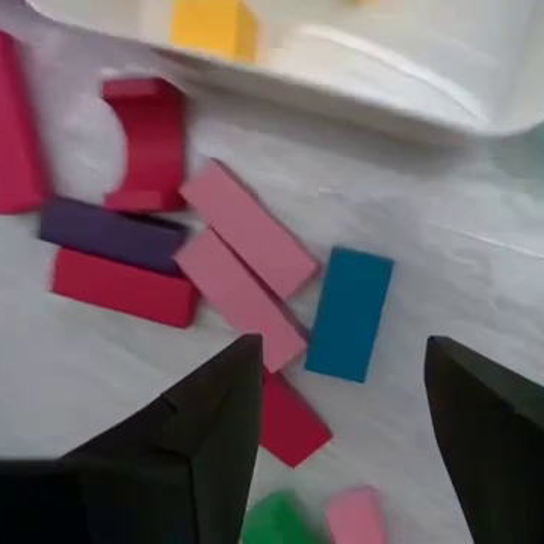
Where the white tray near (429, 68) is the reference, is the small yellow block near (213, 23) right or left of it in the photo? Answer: left
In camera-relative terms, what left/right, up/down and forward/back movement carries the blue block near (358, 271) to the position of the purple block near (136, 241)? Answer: left: 4.3 inches; up: 0.6 inches; forward: 0.5 inches
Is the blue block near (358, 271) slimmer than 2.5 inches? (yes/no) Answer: yes
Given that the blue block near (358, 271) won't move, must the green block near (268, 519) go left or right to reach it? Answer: right
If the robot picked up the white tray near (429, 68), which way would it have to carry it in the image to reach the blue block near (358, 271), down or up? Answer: down
